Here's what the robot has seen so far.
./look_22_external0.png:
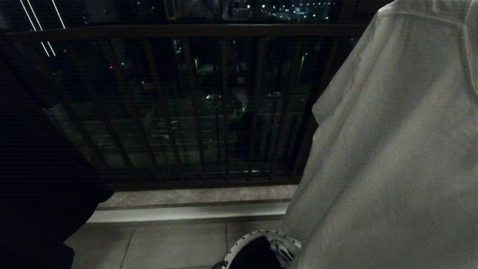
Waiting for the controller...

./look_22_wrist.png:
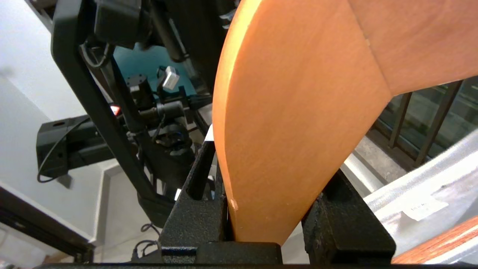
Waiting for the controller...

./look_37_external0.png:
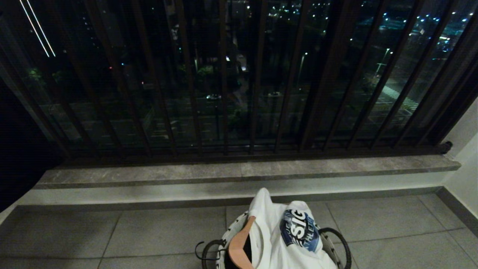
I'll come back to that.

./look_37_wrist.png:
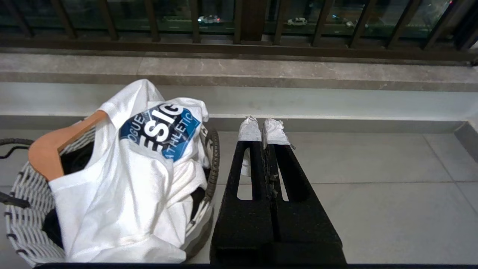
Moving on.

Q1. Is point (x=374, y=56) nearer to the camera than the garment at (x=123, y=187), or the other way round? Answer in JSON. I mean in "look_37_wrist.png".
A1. {"estimate": "garment at (x=123, y=187)"}

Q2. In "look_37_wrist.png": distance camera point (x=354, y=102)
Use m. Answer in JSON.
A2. {"estimate_m": 0.86}

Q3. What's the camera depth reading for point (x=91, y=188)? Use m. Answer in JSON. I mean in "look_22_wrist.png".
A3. {"estimate_m": 1.76}

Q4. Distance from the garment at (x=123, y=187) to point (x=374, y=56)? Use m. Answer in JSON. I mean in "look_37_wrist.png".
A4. {"estimate_m": 0.81}

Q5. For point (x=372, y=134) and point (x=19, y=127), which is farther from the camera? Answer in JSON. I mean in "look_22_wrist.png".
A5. {"estimate": "point (x=19, y=127)"}

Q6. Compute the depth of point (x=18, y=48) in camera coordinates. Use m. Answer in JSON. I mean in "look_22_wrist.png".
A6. {"estimate_m": 1.45}

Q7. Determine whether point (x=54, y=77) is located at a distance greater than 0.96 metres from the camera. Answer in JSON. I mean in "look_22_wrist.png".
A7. {"estimate": true}

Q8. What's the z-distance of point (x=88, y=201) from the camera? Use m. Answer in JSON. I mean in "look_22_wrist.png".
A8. {"estimate_m": 1.68}

